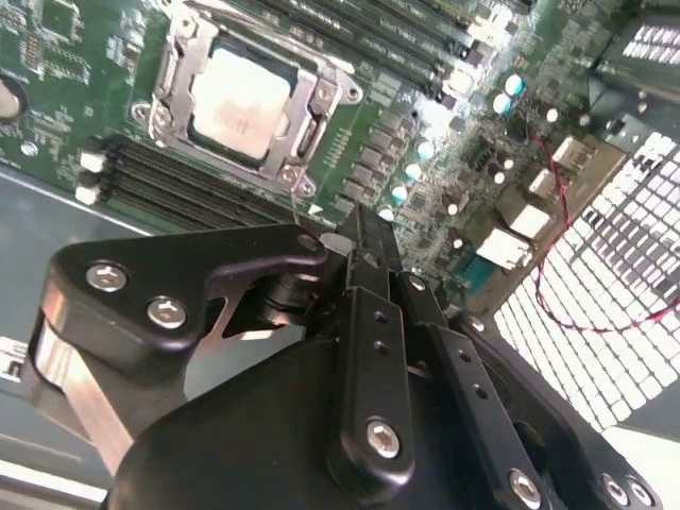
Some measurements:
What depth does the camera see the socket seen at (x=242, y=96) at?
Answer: Approx. 0.203 metres
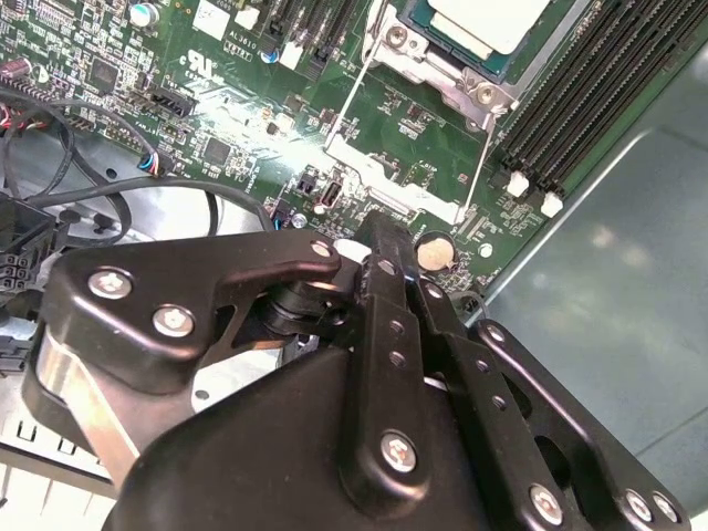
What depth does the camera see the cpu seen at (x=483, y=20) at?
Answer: Approx. 0.175 metres
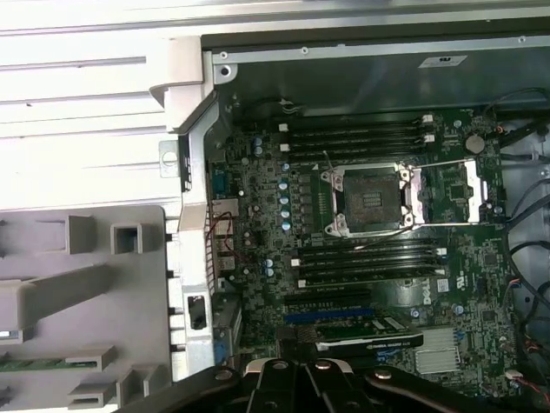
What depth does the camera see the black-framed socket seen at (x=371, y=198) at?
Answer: Approx. 0.358 metres
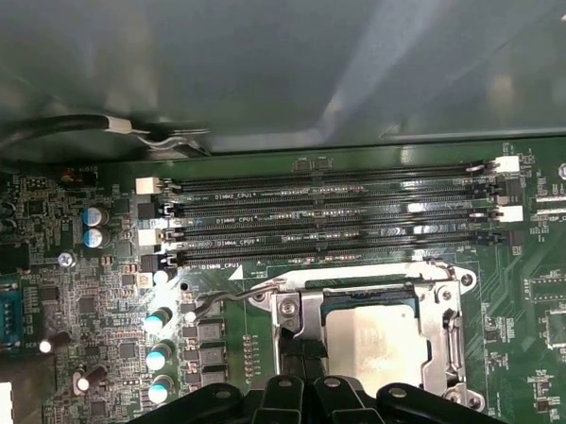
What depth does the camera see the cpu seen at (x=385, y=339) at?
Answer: Approx. 0.160 metres
